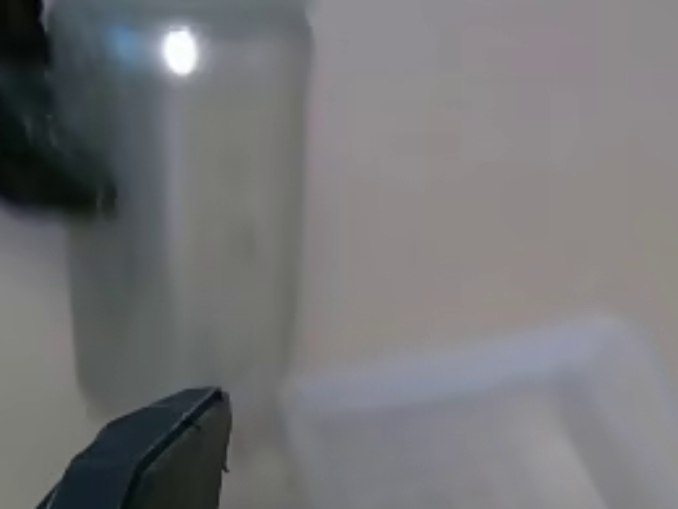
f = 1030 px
Work out how far the point at <658, 6> is from the camera's viewpoint. [mm] Answer in JSON. Answer: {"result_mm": 534}
Work out how far the point at <382, 105> is from the camera's viewpoint. [mm] Answer in JSON. Answer: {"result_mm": 448}
Work out how far the point at <392, 264> is from the camera's viewpoint. [mm] Answer in JSON. Answer: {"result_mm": 371}
Work out how far the point at <616, 304> is from the camera's viewpoint. [mm] Answer in JSON. Answer: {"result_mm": 360}
Work out how far the point at <538, 113> is from the camera's viewpoint. [mm] Answer in JSON. Answer: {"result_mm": 450}
